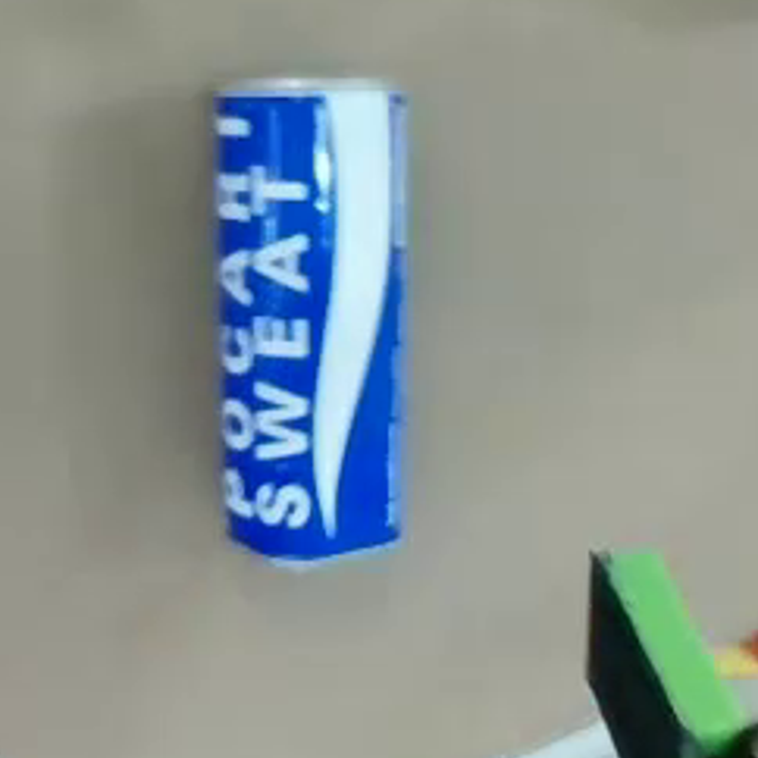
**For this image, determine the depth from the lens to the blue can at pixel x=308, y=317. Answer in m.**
The blue can at pixel x=308, y=317 sits about 0.30 m away.

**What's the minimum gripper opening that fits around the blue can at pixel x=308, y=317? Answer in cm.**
Maybe 5 cm.

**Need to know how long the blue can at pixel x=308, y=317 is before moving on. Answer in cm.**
13 cm.

